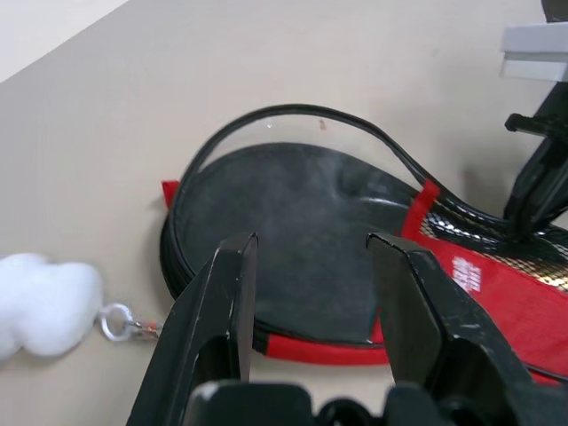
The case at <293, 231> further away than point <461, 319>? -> Yes
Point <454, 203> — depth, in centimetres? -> 24.2 centimetres or so.
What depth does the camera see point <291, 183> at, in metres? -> Maybe 0.247 metres.
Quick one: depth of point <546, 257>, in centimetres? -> 22.2 centimetres from the camera.
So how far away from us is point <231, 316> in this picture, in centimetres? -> Roughly 6.3 centimetres from the viewpoint.
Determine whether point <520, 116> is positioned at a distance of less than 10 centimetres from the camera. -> No
